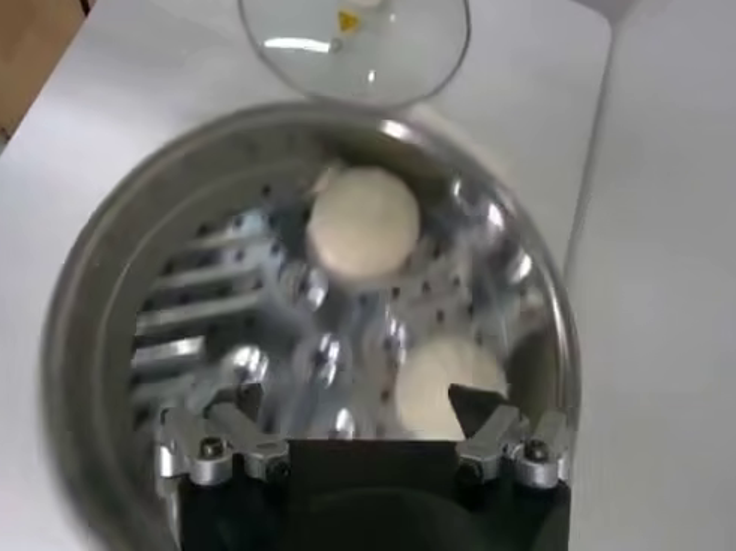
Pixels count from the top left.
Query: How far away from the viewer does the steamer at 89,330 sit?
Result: 27.9 cm
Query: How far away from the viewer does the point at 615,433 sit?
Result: 51.8 cm
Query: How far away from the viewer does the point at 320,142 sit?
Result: 34.0 cm
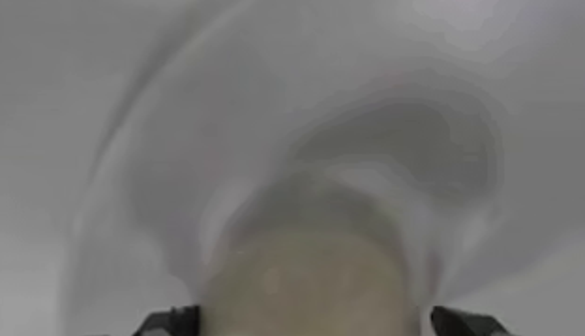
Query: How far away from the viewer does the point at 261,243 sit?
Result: 23.4 cm
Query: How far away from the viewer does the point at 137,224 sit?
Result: 22.5 cm
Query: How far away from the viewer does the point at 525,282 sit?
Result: 24.1 cm
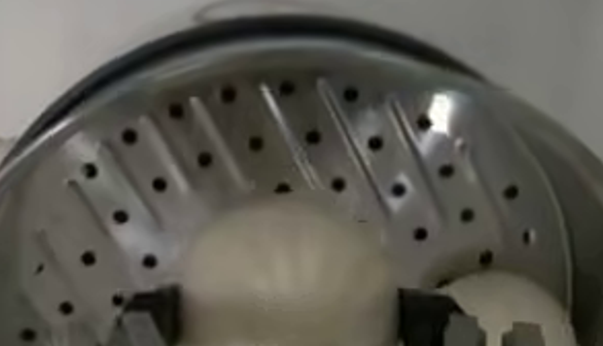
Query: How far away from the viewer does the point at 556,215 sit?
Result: 32.4 cm
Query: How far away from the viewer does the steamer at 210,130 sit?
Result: 28.9 cm
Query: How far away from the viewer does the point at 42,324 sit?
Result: 31.0 cm
